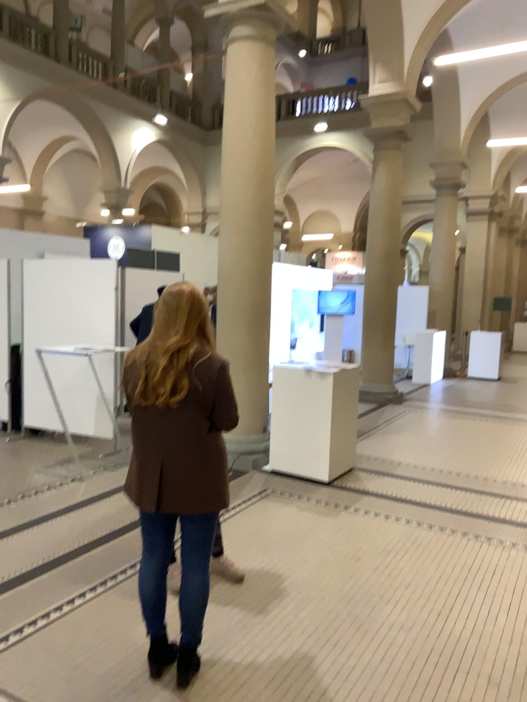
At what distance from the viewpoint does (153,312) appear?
238 centimetres

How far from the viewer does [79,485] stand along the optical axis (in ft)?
16.3

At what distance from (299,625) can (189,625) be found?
28.0 inches

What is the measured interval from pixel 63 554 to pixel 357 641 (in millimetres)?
1841

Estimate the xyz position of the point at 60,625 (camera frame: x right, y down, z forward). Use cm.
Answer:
(-98, 133, 281)

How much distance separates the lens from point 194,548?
2.39 m

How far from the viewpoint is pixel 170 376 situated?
7.38 feet

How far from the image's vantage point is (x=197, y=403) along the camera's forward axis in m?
2.27

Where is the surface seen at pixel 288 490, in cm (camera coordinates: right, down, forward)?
(20, 118, 486)

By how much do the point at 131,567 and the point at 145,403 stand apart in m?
1.59

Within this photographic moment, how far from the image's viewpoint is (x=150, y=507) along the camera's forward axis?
2342mm

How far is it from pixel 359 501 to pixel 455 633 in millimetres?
1798

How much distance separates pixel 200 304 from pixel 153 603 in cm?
126

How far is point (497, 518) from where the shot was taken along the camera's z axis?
4355 mm

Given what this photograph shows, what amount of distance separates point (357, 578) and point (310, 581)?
0.91 feet

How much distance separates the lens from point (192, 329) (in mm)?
2326

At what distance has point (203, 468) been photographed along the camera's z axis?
7.66 feet

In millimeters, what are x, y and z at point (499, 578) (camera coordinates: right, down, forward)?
(1382, 1353, 3447)
